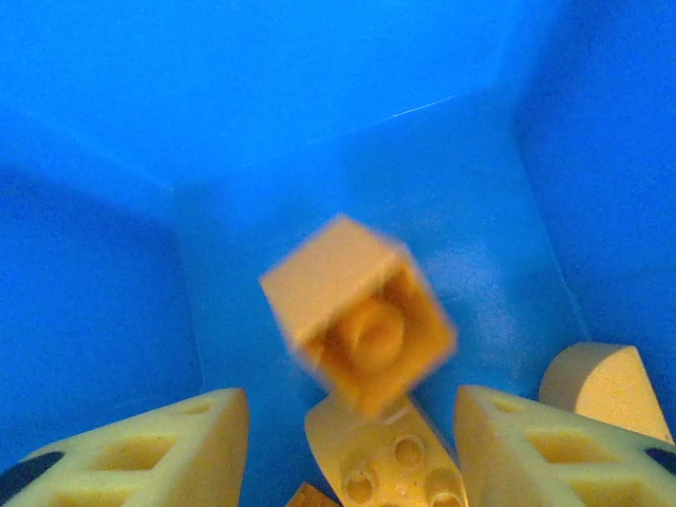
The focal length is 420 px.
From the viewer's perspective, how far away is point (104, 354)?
10.8 cm

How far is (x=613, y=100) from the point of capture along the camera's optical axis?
0.084 m

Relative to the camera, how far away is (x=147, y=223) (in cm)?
14.0

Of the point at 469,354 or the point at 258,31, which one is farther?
the point at 469,354

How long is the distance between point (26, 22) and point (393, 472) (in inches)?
5.17

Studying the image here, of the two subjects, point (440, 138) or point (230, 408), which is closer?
point (230, 408)

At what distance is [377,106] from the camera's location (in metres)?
0.139

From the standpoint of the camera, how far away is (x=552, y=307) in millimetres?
127

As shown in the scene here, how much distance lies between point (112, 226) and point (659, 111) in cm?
13.6

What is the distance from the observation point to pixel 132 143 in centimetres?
12.4

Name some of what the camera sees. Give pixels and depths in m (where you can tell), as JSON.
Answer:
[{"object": "containers", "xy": [317, 85], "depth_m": 0.122}, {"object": "orange-yellow brick", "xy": [359, 312]}]

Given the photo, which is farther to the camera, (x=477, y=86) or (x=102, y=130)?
(x=477, y=86)

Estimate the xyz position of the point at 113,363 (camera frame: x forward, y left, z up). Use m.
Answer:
(0.111, 0.062, -0.030)

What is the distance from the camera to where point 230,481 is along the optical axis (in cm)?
8.2

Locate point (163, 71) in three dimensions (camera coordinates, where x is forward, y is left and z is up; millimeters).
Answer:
(102, 45, 45)

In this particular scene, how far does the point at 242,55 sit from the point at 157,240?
7.1 cm

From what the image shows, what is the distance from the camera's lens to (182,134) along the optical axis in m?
0.128

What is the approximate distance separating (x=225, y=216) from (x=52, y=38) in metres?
0.075
